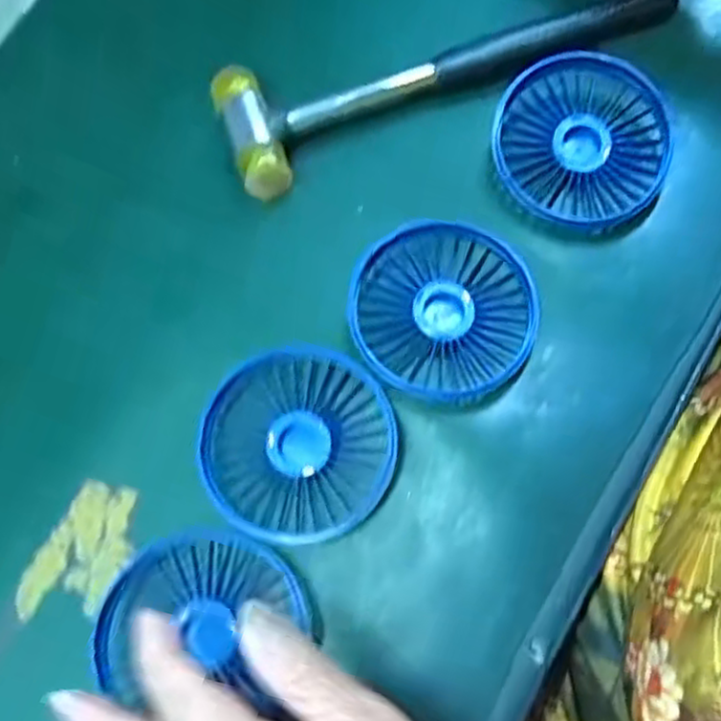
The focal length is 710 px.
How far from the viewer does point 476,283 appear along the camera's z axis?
0.352 meters

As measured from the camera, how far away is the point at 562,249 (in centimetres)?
35.9

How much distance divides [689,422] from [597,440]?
0.160 feet

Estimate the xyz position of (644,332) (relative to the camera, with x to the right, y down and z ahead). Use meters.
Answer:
(0.146, -0.013, 0.348)

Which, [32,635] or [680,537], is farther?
[32,635]

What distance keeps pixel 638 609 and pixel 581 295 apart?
6.51 inches

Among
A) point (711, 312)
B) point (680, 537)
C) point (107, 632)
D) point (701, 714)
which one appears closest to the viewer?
point (701, 714)

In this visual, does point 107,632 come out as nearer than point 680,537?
No

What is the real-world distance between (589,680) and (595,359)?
165mm

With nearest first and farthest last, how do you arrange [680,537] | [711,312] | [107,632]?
[680,537], [107,632], [711,312]

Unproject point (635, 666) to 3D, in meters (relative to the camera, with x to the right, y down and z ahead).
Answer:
(0.100, 0.112, 0.236)

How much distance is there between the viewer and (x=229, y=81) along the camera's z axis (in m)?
0.383

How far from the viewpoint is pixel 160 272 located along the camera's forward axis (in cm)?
39.9

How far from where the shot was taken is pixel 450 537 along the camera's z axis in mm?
319

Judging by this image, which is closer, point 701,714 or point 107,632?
point 701,714

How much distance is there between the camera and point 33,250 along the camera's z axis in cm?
40.7

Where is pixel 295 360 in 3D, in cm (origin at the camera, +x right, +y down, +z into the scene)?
(-2.7, 0.3, 33.9)

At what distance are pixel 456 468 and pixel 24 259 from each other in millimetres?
249

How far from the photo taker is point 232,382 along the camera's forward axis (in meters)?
0.342

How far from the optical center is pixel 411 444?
336 millimetres

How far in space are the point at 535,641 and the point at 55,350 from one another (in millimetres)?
285

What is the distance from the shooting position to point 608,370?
34.5cm

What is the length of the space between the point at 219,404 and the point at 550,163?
0.199 metres
